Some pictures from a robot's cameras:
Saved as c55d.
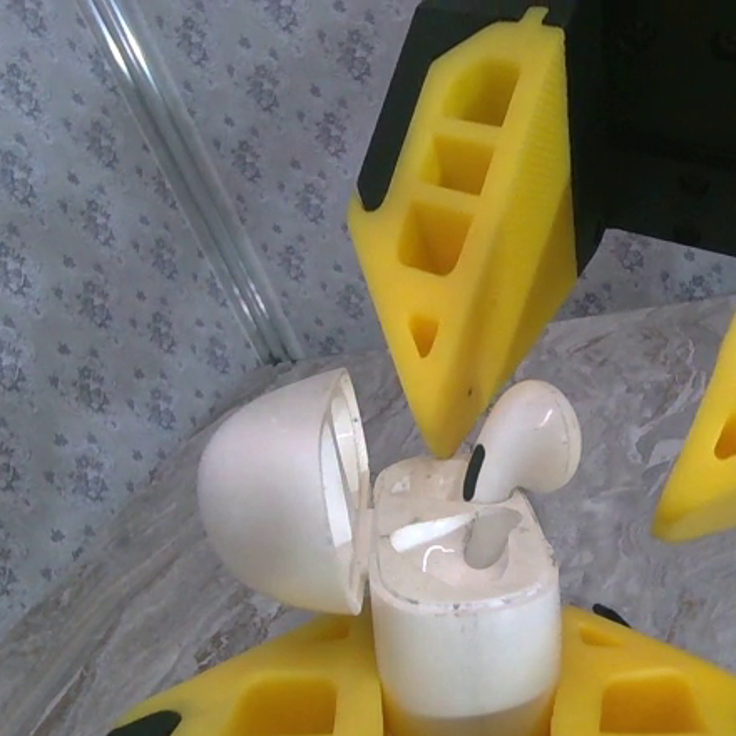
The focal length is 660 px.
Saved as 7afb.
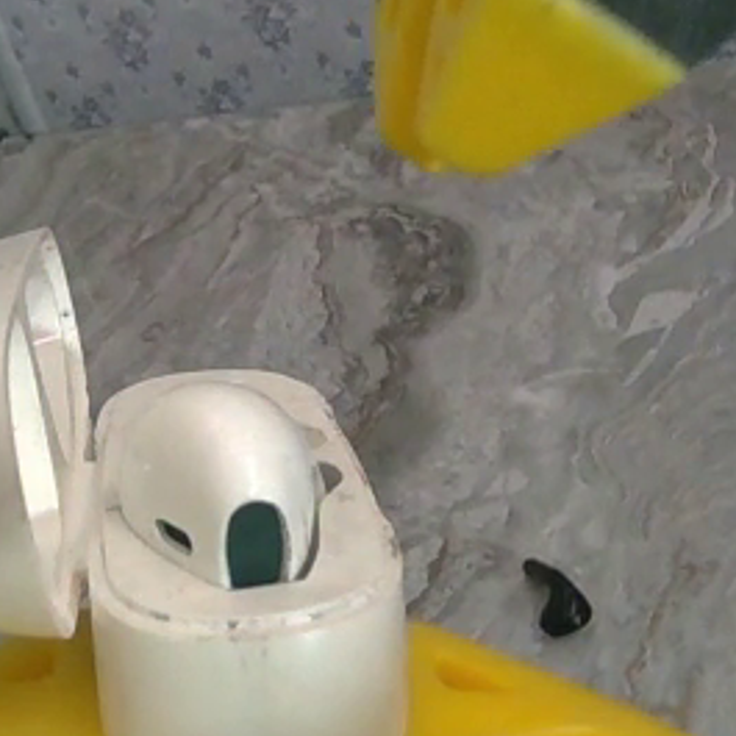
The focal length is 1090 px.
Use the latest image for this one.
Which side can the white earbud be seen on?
left
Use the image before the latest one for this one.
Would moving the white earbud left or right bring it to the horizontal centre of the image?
left
